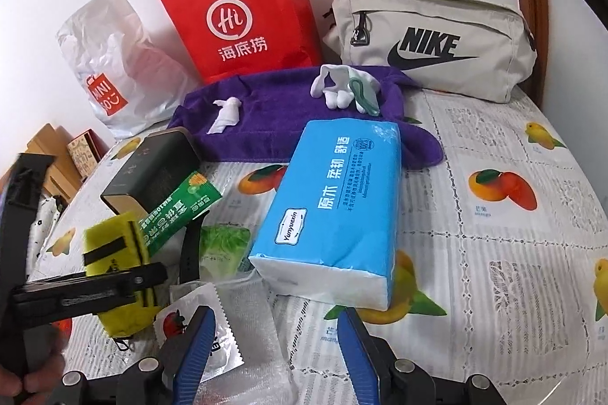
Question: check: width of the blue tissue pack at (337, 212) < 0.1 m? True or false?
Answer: true

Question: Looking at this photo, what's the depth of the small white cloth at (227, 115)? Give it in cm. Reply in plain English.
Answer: The range from the camera to the small white cloth at (227, 115) is 38.6 cm.

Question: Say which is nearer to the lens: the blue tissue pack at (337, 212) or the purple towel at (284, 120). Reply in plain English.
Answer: Of the blue tissue pack at (337, 212) and the purple towel at (284, 120), the shallower in depth is the blue tissue pack.

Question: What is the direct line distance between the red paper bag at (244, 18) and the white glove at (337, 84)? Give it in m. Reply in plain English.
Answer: In the real scene, the red paper bag at (244, 18) and the white glove at (337, 84) are separated by 0.205 m, point to point.

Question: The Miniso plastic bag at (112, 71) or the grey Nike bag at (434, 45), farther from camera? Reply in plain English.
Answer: Comparing how far the Miniso plastic bag at (112, 71) and the grey Nike bag at (434, 45) are from the camera, the farther is the Miniso plastic bag.

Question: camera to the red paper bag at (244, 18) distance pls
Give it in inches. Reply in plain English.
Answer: The distance between the lens and the red paper bag at (244, 18) is 13.2 in.

